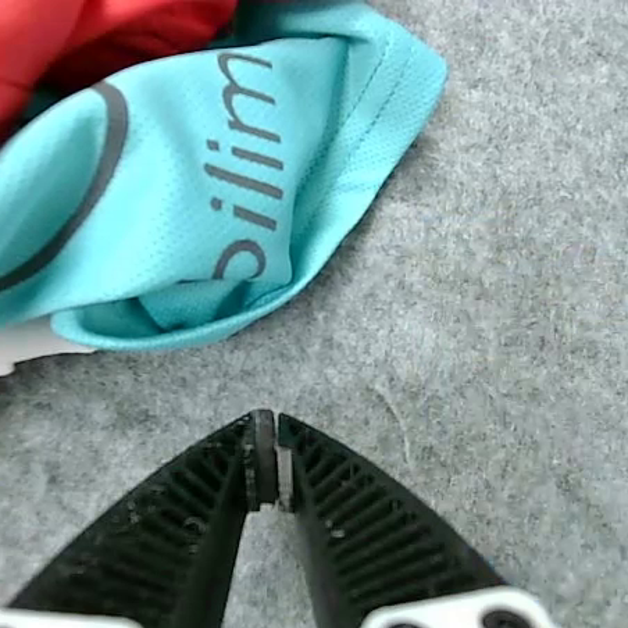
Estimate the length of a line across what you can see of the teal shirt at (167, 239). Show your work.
Physical span ≈ 6.0 cm
Endpoints: (93, 86), (217, 340)
Span in pixels = √((217 − 93)² + (340 − 86)²) = 283 px
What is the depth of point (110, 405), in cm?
15.8
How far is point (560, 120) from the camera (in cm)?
19.1
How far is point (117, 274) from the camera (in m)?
0.12
